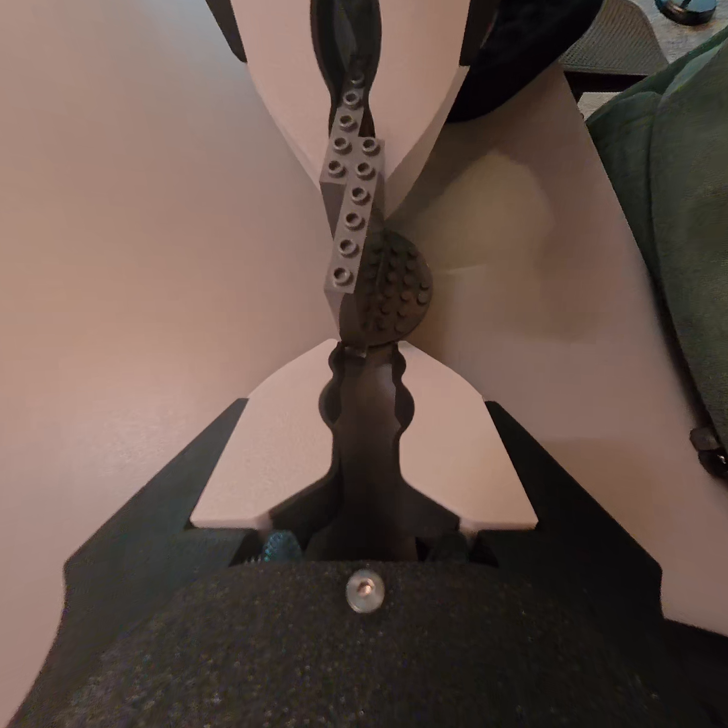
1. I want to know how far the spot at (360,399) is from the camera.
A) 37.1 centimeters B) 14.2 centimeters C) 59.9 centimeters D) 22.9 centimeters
B
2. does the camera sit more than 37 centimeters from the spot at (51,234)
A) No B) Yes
A
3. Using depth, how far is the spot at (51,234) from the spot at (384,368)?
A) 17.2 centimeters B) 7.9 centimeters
A
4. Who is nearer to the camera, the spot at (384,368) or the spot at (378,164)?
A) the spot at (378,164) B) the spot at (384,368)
A
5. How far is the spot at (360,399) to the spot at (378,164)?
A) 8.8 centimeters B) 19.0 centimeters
A
